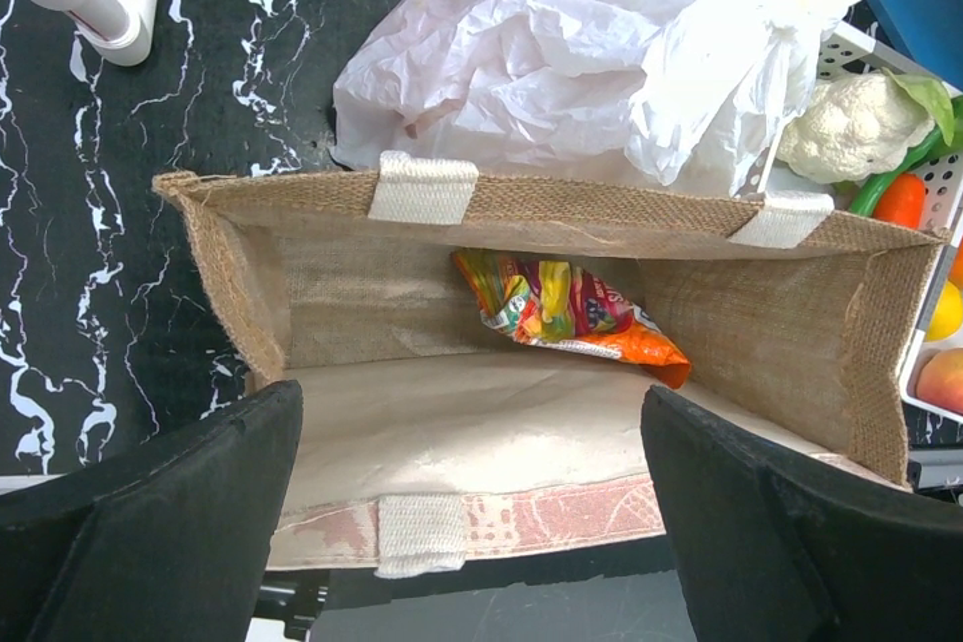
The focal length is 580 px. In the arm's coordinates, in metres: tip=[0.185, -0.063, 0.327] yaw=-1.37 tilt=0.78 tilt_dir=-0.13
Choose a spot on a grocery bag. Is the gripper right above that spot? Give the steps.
Grocery bag: pixel (565, 80)
Going straight down, the gripper lands at: (351, 291)
Gap right in the image ~ 0.090 m
Gap up in the image ~ 0.118 m
Image right, in the arm's axes = (cos(yaw), sin(yaw)) = (cos(-1.37), sin(-1.37)) = (0.199, -0.980)
Image up, in the arm's axes = (-sin(yaw), cos(yaw)) = (0.980, 0.199)
Move = gap right * image right + gap up * image up = 0.090 * (0.199, -0.980) + 0.118 * (0.980, 0.199) = (0.134, -0.065) m
Goal = tip + move = (0.185, -0.063) + (0.134, -0.065) = (0.319, -0.128) m
Length of the move = sqrt(0.134**2 + (-0.065)**2) = 0.149 m
Lined up (within 0.02 m)? 0.149 >= 0.02, so no
